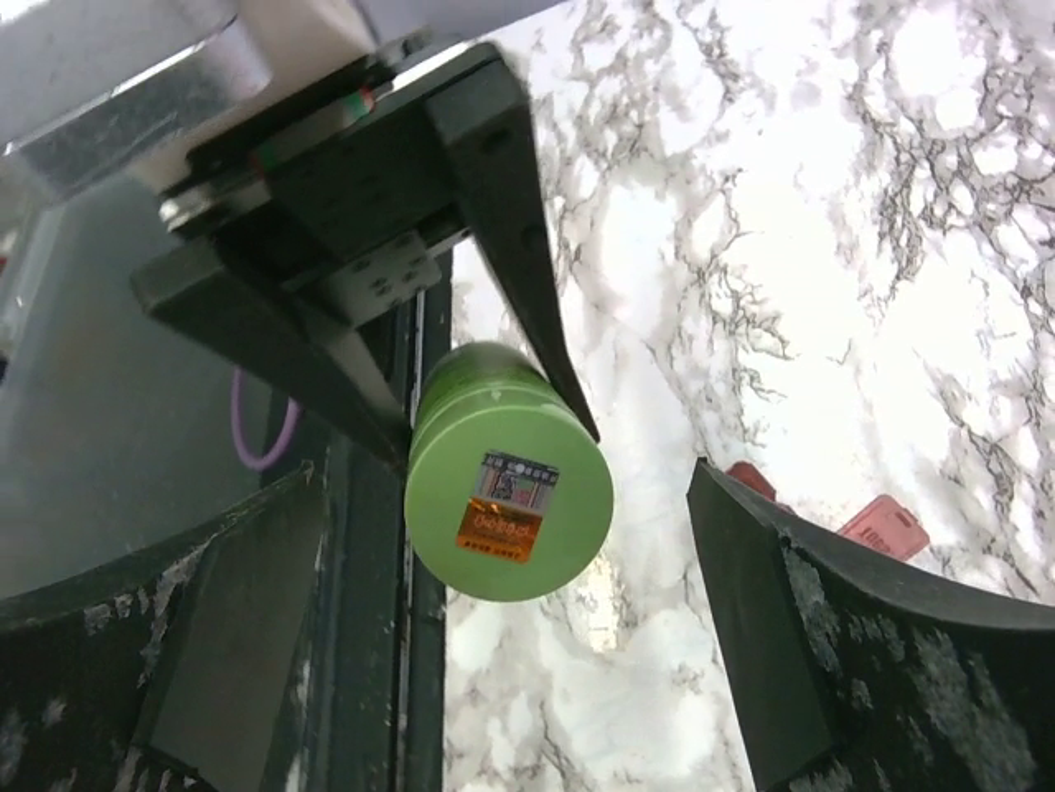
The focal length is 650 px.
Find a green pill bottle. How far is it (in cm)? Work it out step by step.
Pixel: (506, 502)
Opposite edges: (412, 544), (574, 416)
Apparent size = sqrt((574 - 412)^2 + (544 - 416)^2) = 206 px
Actual size ≈ 4.8 cm
Depth = focal length * actual size / apparent size = 650 * 4.8 / 206 = 15.1 cm
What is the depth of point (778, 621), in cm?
9.6
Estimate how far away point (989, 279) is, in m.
0.35
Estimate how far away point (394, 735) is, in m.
0.38
